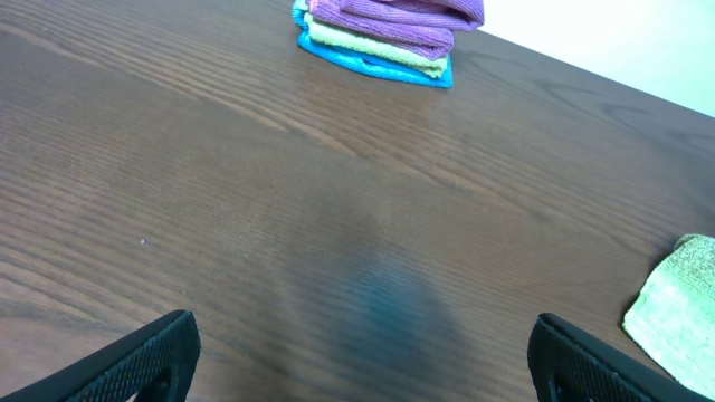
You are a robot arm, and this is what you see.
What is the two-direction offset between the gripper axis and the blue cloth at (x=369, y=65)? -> right 0.9 centimeters, then up 3.3 centimeters
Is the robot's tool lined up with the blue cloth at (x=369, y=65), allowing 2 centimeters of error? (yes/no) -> no
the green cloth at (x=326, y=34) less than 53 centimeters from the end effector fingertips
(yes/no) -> yes
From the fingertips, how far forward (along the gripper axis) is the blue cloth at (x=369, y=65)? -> roughly 33.2 centimeters
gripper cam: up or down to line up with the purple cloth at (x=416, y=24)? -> up
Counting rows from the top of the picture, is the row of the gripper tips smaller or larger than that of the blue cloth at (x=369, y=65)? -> larger
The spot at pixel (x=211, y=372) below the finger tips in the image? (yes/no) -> yes
